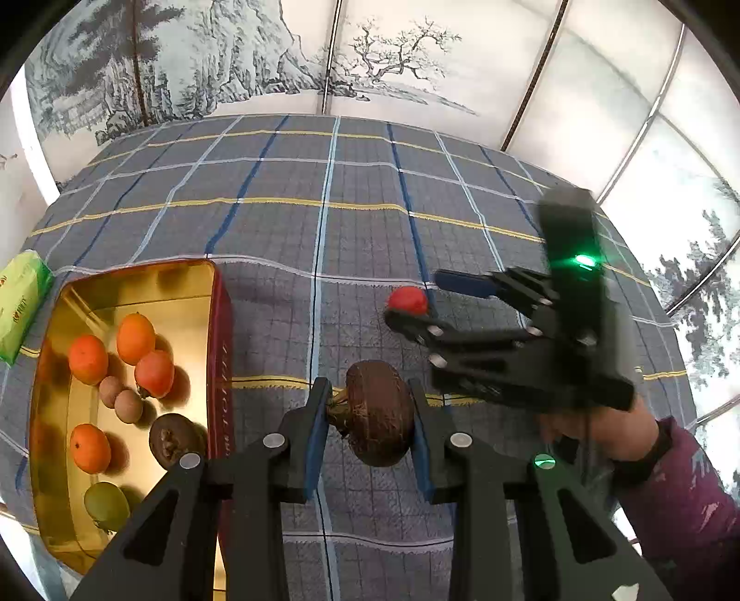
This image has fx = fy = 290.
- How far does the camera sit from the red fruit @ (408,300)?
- 22.3 centimetres
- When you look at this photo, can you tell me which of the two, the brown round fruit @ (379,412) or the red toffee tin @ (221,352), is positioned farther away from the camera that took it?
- the red toffee tin
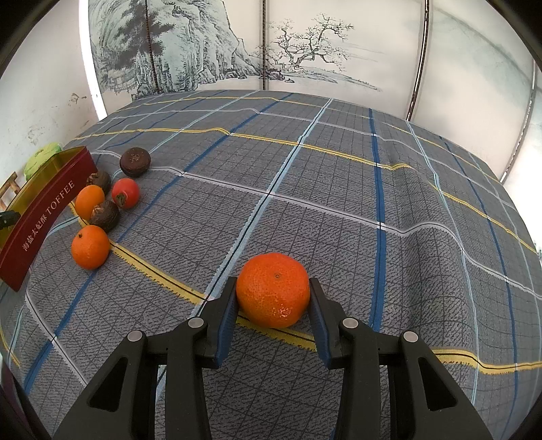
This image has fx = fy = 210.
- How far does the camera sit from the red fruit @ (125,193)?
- 16.2 centimetres
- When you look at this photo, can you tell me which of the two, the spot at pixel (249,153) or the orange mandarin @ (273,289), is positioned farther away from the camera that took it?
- the spot at pixel (249,153)
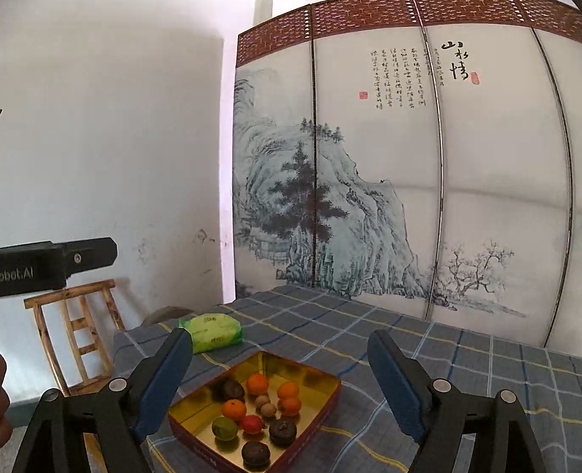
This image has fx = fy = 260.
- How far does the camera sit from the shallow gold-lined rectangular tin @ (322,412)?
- 31.0 centimetres
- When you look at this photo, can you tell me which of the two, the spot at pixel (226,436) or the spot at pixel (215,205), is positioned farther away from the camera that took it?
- the spot at pixel (215,205)
